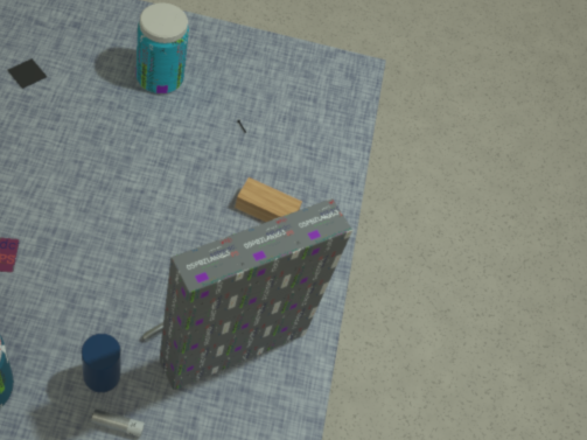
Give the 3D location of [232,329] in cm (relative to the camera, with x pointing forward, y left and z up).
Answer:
(101.7, 7.3, -13.2)

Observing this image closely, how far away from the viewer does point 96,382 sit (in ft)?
3.431

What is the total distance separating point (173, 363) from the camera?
104.3cm

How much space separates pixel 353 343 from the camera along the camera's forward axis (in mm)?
2041

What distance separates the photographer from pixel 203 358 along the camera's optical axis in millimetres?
1052

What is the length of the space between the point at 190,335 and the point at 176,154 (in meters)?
0.412

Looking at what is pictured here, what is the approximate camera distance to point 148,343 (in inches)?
44.29

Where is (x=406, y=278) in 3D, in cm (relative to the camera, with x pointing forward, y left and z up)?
(216.7, -28.3, -14.7)

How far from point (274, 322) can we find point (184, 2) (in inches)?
67.13

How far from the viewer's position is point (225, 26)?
146.3 cm

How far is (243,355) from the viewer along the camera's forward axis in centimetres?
111.6

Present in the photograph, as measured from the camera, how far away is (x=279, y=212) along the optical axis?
1239 mm

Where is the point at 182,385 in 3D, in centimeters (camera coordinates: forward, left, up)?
(109.8, 14.5, -21.7)

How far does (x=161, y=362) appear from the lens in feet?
3.621
